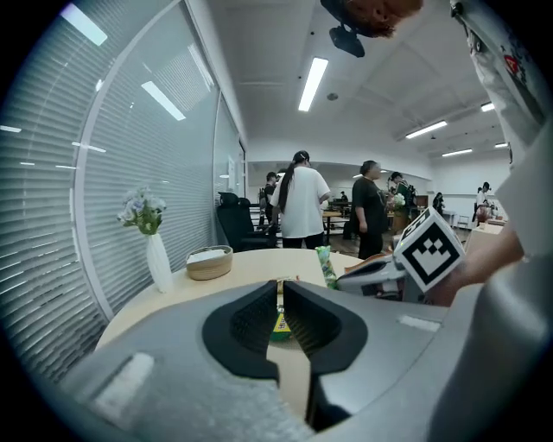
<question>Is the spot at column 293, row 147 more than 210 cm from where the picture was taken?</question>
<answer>Yes</answer>
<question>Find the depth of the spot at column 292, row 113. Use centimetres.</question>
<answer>284 cm</answer>
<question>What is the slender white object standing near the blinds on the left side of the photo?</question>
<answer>It is a vase holding a bunch of pale flowers.</answer>
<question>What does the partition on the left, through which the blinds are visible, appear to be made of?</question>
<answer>Glass panels with light-coloured frames.</answer>
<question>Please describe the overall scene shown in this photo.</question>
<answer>The photo shows a bright indoor workspace seen through a wide-angle lens, with a dark-jawed gripper in the foreground facing a light-coloured table that holds a few items. Several people are standing further back in the room, near desks and an office chair. Long ceiling lights illuminate the space, and a partition with blinds runs along the left side.</answer>
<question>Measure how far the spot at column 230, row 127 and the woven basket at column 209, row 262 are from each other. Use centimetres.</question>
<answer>203 cm</answer>
